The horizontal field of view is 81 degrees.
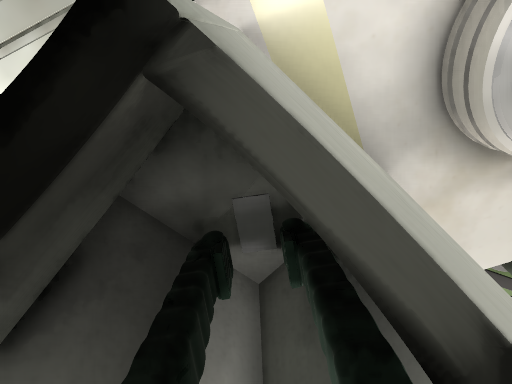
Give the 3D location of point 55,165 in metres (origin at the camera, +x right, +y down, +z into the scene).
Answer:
(-0.022, -0.003, 0.033)

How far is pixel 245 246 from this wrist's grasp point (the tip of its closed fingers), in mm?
49

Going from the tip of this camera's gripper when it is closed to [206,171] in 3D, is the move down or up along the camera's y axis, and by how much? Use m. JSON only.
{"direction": "up", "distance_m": 0.063}

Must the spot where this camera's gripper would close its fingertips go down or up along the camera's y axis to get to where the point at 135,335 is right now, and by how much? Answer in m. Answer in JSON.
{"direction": "down", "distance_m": 0.038}

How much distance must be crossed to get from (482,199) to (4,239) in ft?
1.090

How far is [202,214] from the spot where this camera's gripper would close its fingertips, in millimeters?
65

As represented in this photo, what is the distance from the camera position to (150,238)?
24.3 cm

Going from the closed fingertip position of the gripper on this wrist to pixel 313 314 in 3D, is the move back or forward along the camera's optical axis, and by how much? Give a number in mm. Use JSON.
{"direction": "back", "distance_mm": 84}

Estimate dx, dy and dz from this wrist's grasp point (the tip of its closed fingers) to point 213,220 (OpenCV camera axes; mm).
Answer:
(-38, -21, 39)

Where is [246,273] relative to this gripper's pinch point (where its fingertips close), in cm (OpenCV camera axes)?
(-1.0, 3.4, 6.8)

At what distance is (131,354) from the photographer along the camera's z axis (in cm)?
16.8

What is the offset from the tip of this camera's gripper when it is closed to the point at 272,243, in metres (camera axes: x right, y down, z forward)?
(0.015, 0.001, 0.047)

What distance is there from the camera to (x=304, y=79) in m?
0.218

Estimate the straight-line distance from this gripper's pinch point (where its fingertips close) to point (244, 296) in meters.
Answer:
0.067

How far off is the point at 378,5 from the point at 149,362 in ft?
0.770

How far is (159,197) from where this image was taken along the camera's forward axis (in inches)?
10.07

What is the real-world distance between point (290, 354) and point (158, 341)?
0.134 meters

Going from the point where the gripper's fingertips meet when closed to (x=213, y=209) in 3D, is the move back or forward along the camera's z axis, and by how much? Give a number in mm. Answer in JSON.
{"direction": "forward", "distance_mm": 33}

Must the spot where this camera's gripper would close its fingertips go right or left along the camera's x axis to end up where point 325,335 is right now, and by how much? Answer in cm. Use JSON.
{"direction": "right", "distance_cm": 2.4}

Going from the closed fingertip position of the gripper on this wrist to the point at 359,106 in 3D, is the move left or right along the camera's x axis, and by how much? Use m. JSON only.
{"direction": "right", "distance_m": 0.078}
